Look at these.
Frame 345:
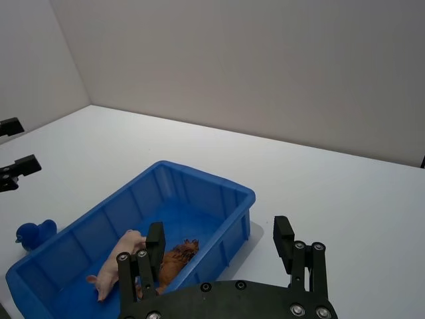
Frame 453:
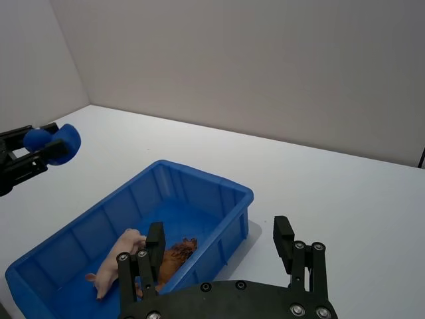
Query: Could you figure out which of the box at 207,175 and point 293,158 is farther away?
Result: Point 293,158.
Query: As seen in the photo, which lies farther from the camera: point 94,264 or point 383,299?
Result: Point 94,264.
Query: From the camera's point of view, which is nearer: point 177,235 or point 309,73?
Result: Point 177,235.
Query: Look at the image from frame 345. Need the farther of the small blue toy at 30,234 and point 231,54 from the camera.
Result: Point 231,54.
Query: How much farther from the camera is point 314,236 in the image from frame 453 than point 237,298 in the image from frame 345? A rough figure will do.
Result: 24 cm.
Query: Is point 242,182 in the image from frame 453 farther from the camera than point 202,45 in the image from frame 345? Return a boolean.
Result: False
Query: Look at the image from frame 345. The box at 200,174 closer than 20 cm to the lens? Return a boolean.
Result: False
